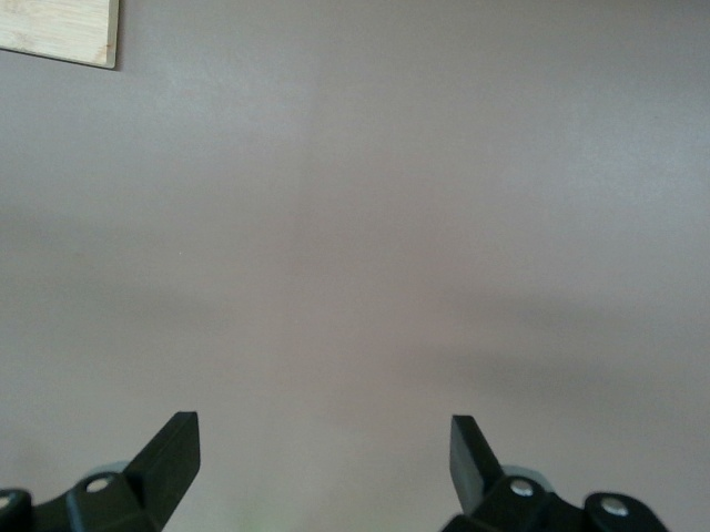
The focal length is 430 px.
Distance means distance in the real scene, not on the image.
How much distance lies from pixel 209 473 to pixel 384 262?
0.393 meters

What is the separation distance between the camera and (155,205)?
0.527 m

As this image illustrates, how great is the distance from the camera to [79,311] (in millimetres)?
562

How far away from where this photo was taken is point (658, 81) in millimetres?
466

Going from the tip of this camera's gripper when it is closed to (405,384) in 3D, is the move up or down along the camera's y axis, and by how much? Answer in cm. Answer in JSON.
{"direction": "down", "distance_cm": 9.1}

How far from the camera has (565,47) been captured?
1.522 ft

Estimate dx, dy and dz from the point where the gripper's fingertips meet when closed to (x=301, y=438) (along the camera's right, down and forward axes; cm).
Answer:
(-6.6, 17.3, 41.8)

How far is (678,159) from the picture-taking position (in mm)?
481

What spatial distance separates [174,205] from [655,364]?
628 millimetres

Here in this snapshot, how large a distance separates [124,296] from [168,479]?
0.495 meters

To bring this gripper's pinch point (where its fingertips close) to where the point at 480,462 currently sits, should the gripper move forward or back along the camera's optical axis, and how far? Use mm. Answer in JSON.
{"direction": "back", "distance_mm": 48}

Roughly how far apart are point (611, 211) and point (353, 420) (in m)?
0.412

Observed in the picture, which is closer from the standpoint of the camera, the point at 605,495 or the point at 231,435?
the point at 605,495

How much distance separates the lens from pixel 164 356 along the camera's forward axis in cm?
56.9

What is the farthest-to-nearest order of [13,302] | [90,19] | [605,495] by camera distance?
[13,302]
[90,19]
[605,495]

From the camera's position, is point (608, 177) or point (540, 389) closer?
point (608, 177)

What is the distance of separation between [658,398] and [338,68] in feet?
1.855

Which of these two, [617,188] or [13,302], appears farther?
[13,302]

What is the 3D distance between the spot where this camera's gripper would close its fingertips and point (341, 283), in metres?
0.372

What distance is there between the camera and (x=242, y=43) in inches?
18.98

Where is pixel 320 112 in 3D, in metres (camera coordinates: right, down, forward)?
(-0.043, -0.179, 0.493)

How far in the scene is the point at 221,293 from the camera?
0.546 meters

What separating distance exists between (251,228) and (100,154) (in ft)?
0.669

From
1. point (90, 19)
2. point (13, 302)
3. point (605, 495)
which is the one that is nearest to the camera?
point (605, 495)

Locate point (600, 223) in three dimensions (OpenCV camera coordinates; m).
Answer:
(0.285, -0.052, 0.500)

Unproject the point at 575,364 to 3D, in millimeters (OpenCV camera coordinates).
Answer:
(274, 122, 538)

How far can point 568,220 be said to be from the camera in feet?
1.646
